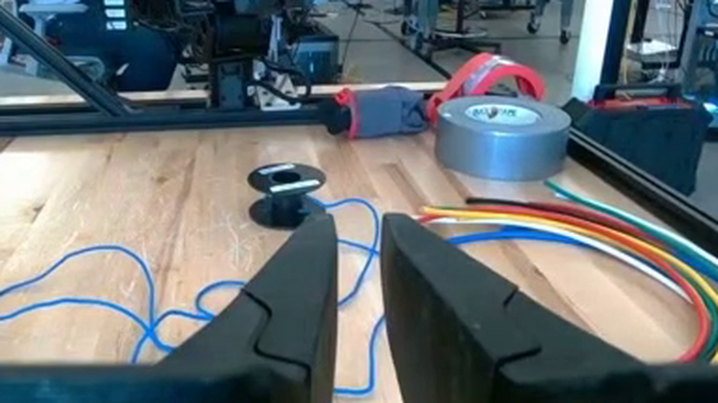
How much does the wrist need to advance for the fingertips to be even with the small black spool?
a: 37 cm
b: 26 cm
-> a
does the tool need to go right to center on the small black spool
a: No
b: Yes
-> a
